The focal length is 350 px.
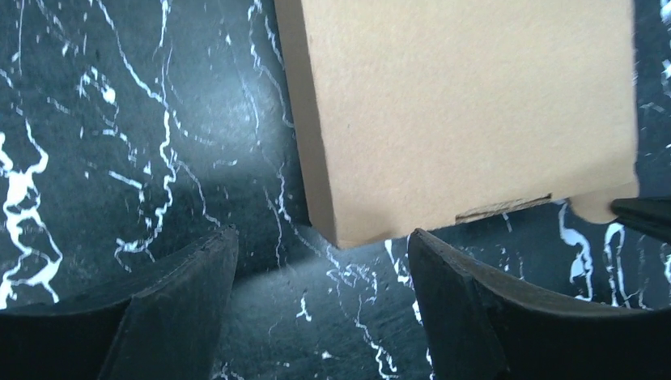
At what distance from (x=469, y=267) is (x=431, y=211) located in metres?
0.07

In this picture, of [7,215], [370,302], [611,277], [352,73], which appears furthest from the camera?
[611,277]

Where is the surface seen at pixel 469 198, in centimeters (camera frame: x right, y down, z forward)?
(6.6, 0.4, 17.2)

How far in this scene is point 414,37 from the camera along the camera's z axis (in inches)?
6.14

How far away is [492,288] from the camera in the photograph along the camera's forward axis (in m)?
0.08

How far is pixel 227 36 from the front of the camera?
0.19 m

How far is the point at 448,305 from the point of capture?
0.10 metres

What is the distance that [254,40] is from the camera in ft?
0.65

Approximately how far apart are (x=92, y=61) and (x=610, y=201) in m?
0.32

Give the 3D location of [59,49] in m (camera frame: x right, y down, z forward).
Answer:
(-0.139, -0.070, 0.171)

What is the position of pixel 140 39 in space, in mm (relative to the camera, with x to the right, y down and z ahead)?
(-103, -79, 181)

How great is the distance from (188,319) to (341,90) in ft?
0.34

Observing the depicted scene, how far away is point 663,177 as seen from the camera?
30.1 centimetres

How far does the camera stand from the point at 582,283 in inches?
11.17

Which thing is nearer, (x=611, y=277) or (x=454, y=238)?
(x=454, y=238)

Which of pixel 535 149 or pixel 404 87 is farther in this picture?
pixel 535 149

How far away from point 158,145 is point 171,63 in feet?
0.15

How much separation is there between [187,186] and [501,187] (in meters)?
0.17

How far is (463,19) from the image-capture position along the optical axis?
0.533 feet

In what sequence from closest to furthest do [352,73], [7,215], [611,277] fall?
[352,73], [7,215], [611,277]

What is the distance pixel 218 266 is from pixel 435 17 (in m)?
0.14

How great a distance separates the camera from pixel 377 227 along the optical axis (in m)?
0.16

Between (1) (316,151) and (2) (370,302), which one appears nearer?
(1) (316,151)
